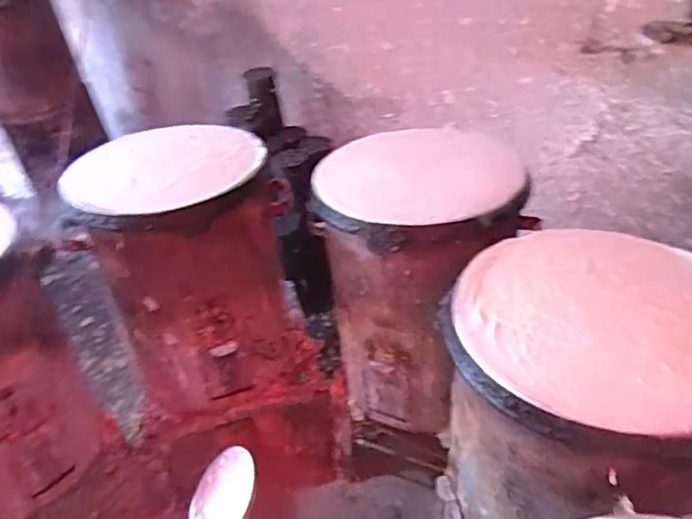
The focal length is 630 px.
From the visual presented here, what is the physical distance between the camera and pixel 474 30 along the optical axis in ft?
5.006

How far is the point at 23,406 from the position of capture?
1100mm

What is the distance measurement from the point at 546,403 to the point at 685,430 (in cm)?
14.0

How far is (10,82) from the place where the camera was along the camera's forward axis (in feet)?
7.076

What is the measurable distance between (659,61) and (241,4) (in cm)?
126.2

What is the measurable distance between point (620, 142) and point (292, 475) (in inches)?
44.82

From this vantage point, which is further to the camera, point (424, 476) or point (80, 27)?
point (80, 27)

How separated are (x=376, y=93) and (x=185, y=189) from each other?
2.856 feet

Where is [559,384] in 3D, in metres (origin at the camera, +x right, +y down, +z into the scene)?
(0.240, 0.140, 0.699)

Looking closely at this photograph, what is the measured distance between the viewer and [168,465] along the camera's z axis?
5.202 ft

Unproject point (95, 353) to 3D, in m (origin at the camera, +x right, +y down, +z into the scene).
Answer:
(-0.771, 0.290, 1.952)

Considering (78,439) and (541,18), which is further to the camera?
(541,18)

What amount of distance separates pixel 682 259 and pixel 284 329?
759 millimetres

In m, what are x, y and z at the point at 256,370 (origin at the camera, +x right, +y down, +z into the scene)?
(-0.186, 0.233, 1.316)

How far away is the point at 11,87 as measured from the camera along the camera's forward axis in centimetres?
216.4

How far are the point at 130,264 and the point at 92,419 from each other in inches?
13.38

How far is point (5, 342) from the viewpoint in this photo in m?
1.034

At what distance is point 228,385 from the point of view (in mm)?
1317

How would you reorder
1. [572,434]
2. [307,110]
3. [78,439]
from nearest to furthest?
[572,434], [78,439], [307,110]

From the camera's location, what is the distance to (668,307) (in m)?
0.809

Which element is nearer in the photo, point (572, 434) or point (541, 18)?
point (572, 434)

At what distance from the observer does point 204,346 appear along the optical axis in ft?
4.119

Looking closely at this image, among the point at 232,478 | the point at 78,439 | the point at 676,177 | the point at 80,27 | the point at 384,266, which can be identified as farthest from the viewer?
the point at 80,27
